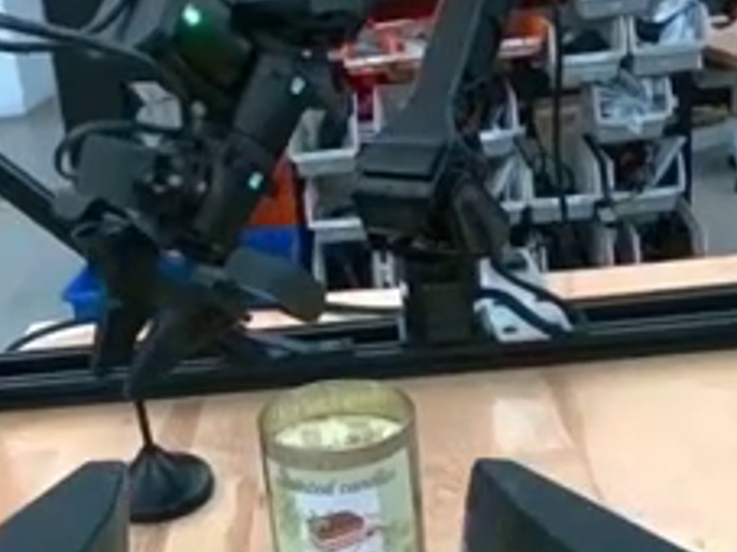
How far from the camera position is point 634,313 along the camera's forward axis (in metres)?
0.80

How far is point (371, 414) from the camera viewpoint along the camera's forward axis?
51.4cm

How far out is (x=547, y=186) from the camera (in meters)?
2.43

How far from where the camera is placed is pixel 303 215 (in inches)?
101.41

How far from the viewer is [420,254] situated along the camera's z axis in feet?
2.45

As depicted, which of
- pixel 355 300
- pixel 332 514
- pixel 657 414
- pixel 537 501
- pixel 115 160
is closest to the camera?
pixel 537 501

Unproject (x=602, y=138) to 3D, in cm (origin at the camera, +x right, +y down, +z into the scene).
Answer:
(48.3, -29.1, 237.3)

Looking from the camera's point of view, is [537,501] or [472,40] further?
[472,40]

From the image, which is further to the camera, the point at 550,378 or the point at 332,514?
the point at 550,378

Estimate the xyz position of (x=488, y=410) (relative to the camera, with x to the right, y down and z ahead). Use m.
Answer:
(0.074, 0.087, 0.698)

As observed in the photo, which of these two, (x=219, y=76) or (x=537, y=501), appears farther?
(x=219, y=76)

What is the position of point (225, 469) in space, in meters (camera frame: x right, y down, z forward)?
(-0.090, 0.121, 0.649)

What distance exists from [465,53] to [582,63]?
162.5 cm

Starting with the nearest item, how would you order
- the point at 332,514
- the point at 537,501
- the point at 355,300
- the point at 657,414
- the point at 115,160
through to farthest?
the point at 537,501 → the point at 332,514 → the point at 115,160 → the point at 657,414 → the point at 355,300

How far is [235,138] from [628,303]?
0.36 m

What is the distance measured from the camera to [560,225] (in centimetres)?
244.0

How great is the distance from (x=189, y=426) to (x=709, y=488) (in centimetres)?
32.1

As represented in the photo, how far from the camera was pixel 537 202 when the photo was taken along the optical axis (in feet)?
7.95

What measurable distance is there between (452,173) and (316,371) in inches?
6.59

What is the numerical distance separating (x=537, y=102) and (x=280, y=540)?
1.98 meters

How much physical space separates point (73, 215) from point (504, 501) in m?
0.56

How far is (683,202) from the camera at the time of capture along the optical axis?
2468mm

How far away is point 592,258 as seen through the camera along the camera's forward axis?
2448 mm
